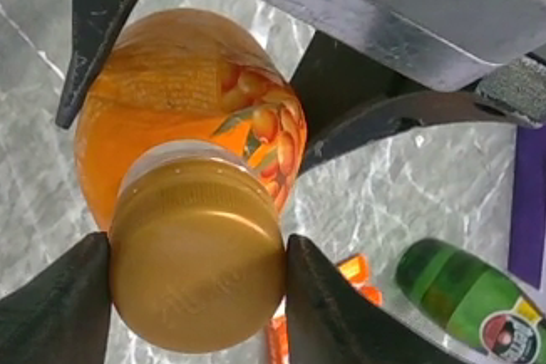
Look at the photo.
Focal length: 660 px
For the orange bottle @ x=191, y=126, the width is 5.5 cm.
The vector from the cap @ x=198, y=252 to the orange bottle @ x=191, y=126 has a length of 3.7 cm.
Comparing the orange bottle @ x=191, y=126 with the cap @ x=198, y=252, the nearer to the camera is the cap.
